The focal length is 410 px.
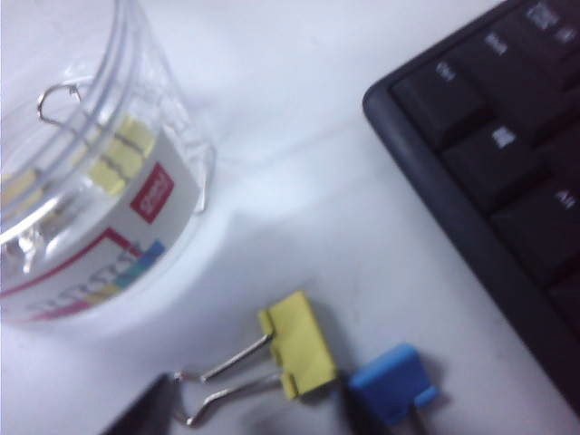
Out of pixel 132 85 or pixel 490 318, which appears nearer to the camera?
pixel 132 85

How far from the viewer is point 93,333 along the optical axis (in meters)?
0.130

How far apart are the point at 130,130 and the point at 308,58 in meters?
0.094

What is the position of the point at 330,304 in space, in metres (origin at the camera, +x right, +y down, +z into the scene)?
(0.011, 0.027, 0.127)

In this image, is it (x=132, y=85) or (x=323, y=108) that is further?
(x=323, y=108)

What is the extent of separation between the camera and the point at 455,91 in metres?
0.126

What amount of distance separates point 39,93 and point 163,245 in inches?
3.89

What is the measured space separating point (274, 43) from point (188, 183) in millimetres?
79

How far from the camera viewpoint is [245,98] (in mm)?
160

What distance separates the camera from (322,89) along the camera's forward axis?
15.8cm

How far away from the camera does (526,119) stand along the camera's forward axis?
11.9 cm

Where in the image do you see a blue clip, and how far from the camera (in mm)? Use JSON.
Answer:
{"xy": [391, 382], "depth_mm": 110}

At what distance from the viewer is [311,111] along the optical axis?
0.508ft

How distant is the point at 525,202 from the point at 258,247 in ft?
0.260

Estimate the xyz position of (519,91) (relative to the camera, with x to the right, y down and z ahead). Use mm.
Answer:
(66, -37, 122)

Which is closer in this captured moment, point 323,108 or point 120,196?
point 120,196

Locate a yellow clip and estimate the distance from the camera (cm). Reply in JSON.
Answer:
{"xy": [298, 344], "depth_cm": 11.1}

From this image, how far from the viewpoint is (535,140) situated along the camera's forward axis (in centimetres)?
11.7

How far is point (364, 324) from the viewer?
0.124m
